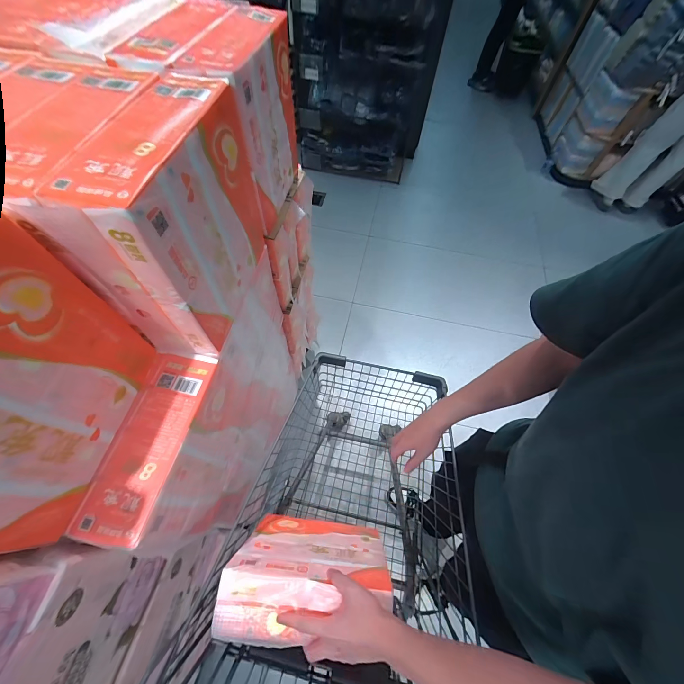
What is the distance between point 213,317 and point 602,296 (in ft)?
1.628

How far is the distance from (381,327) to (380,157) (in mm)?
1540

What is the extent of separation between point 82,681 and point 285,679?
0.981ft

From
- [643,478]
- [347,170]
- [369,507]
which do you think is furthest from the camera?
[347,170]

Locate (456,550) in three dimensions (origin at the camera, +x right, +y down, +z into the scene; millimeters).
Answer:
(219, 399, 561)

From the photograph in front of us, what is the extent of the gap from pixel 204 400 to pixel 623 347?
1.755 feet

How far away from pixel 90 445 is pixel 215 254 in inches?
12.33

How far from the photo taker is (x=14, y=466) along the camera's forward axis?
30.0 cm

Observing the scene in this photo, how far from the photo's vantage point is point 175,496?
0.447 metres

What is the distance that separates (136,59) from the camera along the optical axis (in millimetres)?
394

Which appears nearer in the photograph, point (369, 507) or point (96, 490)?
point (96, 490)

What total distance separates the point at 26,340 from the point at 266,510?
0.657m

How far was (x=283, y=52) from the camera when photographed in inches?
21.55

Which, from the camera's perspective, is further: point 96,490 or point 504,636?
point 504,636

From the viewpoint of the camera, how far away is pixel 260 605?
473mm

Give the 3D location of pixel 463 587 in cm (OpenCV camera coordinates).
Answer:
(22.0, 44.3, 53.1)

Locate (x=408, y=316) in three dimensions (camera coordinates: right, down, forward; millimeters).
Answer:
(396, -152, 1760)

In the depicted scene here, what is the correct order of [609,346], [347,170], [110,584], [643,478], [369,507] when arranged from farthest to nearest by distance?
[347,170], [369,507], [110,584], [609,346], [643,478]

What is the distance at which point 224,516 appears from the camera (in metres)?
0.745

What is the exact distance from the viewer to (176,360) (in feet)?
1.646

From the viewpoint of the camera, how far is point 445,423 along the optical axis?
537mm

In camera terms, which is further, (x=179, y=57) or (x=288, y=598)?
(x=288, y=598)

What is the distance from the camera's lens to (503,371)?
47.8 cm
